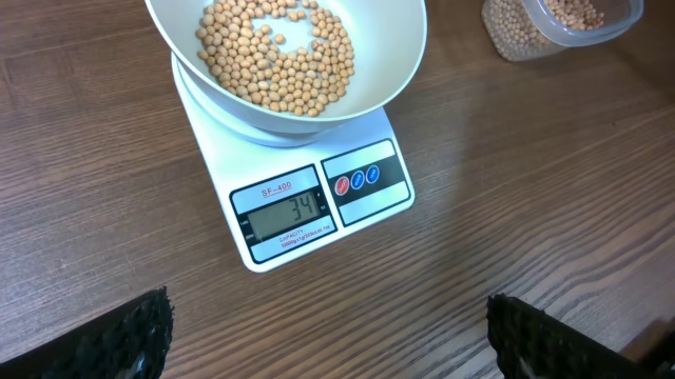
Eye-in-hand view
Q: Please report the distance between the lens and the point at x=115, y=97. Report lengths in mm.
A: 249 mm from the camera.
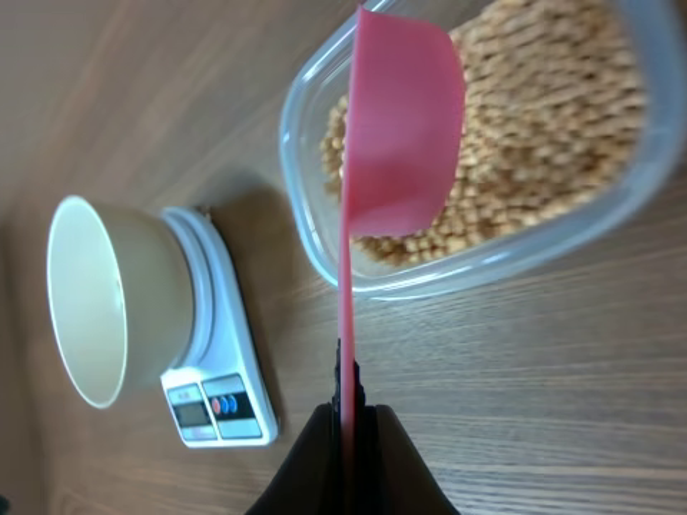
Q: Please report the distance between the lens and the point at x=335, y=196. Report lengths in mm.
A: 228 mm from the camera.
